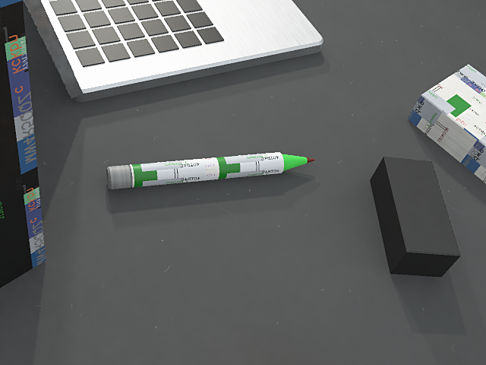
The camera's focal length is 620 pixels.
Prompt: How far off is the box located at [413, 218] from whoever took this picture?
(A) 21 centimeters (B) 38 centimeters (C) 11 centimeters (D) 6 centimeters
Response: (B) 38 centimeters

Prompt: How far off is the marker located at [200, 169] from whoever took this picture?
(A) 39 centimeters (B) 85 centimeters
Response: (A) 39 centimeters

Prompt: How far off is the surface at [376, 107] from whoever took this picture?
(A) 96 centimeters (B) 24 centimeters (C) 48 centimeters
Response: (C) 48 centimeters

Prompt: How far off is the surface at [59, 213] from whoever took this picture?
(A) 62 centimeters (B) 36 centimeters (C) 105 centimeters
Response: (B) 36 centimeters

Prompt: How far off is the surface at [190, 275] from whoever took this picture?
(A) 36 centimeters (B) 20 centimeters
Response: (A) 36 centimeters

Prompt: How far off is the surface at [482, 159] from whoever took this picture?
(A) 82 centimeters (B) 44 centimeters
Response: (B) 44 centimeters

Prompt: The surface at [113, 237] — depth?
(A) 24 centimeters (B) 16 centimeters (C) 36 centimeters
Response: (C) 36 centimeters

